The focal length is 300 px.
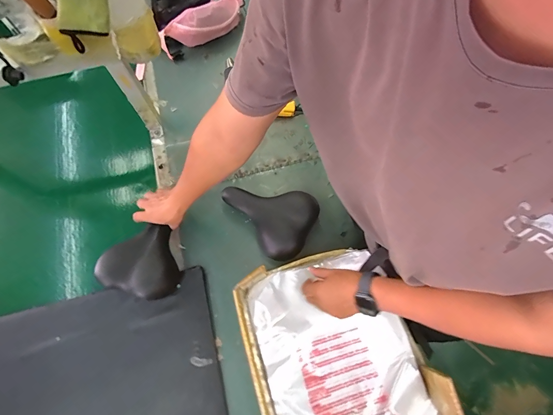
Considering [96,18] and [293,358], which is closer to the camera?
[96,18]

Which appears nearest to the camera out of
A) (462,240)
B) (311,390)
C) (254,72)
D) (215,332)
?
(462,240)

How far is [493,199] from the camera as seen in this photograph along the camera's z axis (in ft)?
0.785

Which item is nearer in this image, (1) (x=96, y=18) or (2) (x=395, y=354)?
(1) (x=96, y=18)

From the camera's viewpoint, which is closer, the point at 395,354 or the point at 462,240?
the point at 462,240

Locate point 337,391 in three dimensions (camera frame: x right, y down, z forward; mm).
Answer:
(123, 373, 619)

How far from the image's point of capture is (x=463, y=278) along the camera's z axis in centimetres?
32.9

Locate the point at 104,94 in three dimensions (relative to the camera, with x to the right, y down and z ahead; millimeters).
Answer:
(-926, -609, 1578)

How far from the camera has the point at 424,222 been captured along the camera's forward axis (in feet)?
1.102

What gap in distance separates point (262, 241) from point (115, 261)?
0.339 m

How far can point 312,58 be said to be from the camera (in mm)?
298

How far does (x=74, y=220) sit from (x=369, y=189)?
1159 millimetres

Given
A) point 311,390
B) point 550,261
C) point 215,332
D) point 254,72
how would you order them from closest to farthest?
1. point 550,261
2. point 254,72
3. point 311,390
4. point 215,332

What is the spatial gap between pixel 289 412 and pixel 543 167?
600mm

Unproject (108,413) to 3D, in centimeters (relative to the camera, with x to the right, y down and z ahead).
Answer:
(-35.5, 43.3, 63.5)

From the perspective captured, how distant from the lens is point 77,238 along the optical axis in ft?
3.774

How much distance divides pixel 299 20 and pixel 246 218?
1.960 ft

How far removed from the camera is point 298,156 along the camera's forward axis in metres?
0.872

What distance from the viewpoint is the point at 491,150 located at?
21.7 cm

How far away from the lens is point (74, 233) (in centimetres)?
114.4

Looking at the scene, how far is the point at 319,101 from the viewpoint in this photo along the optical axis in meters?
0.343

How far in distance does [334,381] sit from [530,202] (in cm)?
55.2

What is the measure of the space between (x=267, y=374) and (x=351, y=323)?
0.677 feet
